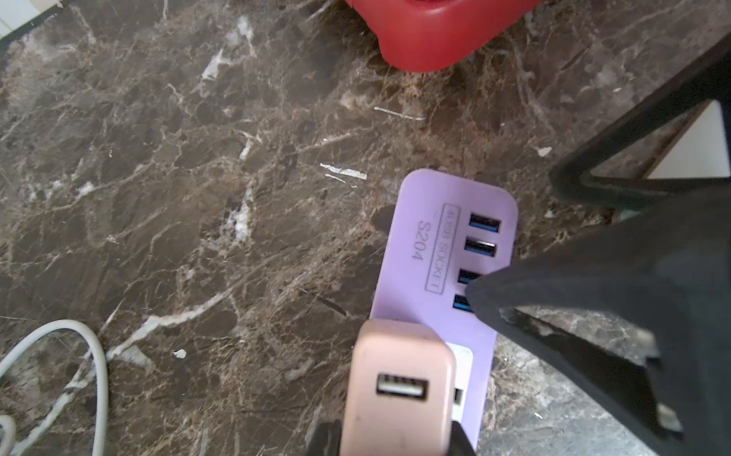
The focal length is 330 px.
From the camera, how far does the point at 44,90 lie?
0.219m

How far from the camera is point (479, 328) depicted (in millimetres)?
122

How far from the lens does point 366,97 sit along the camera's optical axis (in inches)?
7.38

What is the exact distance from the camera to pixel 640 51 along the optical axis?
17.1 cm

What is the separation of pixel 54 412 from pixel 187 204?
0.382ft

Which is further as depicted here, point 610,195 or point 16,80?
point 16,80

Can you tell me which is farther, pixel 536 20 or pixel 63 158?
pixel 63 158

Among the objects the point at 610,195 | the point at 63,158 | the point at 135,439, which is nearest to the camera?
the point at 610,195

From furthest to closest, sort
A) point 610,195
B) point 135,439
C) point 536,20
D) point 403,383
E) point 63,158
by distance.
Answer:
point 63,158 → point 536,20 → point 135,439 → point 610,195 → point 403,383

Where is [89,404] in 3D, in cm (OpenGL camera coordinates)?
(-13.7, -8.3, -16.9)

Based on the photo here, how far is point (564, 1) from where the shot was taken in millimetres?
185

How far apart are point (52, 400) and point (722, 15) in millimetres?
394

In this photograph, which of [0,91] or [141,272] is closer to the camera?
[141,272]

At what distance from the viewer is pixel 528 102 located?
174 millimetres

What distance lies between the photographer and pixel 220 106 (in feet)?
0.653

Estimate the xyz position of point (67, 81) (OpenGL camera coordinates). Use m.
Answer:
(-0.178, 0.082, -0.218)

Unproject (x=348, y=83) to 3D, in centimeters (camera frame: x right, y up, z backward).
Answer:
(-0.9, 7.4, -19.1)

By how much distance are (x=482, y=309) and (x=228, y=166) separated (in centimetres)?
15.0

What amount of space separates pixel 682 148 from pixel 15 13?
1.362 ft

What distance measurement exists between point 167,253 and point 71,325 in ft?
0.183

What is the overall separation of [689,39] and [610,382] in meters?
0.189

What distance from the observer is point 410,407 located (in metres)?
0.075

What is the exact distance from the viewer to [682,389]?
0.183 ft
